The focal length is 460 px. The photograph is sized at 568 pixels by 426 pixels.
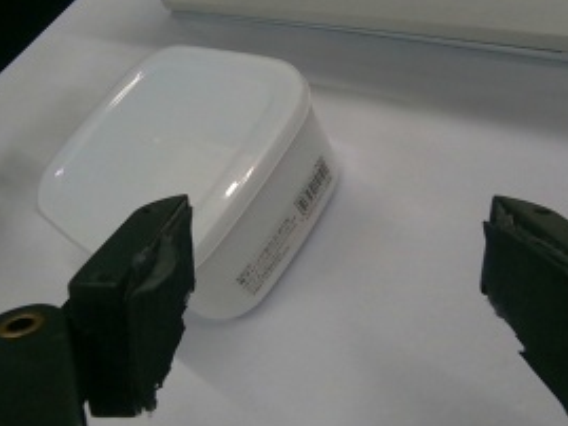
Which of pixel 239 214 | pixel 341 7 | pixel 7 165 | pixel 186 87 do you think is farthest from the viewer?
pixel 7 165

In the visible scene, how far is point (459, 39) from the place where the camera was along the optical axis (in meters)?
0.245

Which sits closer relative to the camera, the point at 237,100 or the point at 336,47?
the point at 237,100

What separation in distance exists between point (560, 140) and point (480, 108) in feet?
0.134

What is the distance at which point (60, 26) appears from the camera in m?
0.511

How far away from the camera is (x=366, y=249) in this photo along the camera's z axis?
210 mm

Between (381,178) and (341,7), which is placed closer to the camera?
(381,178)

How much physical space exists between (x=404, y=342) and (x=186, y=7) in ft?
1.107

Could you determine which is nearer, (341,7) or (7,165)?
(341,7)

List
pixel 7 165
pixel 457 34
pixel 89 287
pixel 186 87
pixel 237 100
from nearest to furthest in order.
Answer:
1. pixel 89 287
2. pixel 237 100
3. pixel 186 87
4. pixel 457 34
5. pixel 7 165

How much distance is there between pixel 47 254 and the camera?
1.003 feet

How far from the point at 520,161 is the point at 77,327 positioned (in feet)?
0.633

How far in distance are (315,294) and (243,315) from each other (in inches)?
1.45

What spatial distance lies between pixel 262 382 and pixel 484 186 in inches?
5.11

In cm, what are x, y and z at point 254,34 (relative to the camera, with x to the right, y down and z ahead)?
(-2.2, -13.3, 34.0)

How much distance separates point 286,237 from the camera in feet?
0.682

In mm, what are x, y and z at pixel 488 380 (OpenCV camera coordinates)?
(73, 60, 163)

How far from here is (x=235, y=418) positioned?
7.71 inches

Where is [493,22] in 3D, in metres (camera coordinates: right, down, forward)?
(0.109, -0.099, 0.231)

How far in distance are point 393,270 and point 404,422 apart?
0.199 ft

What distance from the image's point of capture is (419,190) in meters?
0.214

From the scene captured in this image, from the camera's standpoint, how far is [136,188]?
0.197m

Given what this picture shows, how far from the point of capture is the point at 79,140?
23.7 cm
